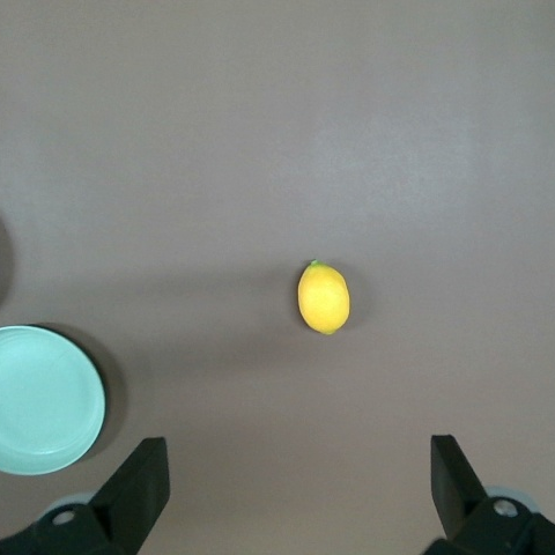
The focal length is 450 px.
Input: fingertips to the lemon, full move in tool frame pls
(Unit: centimetres)
Output: Move 0.6 cm to the right, 0.6 cm up and 36.1 cm forward.
